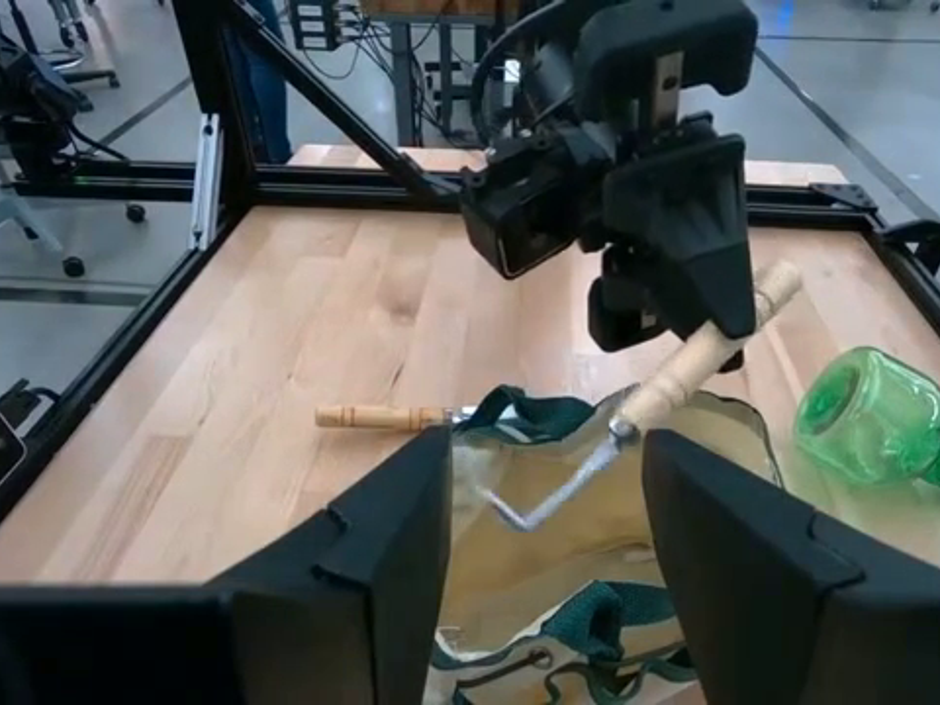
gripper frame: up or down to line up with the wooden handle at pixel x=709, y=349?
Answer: Down
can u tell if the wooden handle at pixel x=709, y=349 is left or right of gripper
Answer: Right
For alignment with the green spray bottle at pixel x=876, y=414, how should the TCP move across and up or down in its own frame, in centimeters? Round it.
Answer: Right: 23 cm, then down: 12 cm
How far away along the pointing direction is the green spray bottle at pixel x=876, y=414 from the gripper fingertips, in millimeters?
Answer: 270 mm
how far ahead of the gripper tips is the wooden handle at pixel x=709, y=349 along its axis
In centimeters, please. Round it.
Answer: 14 cm
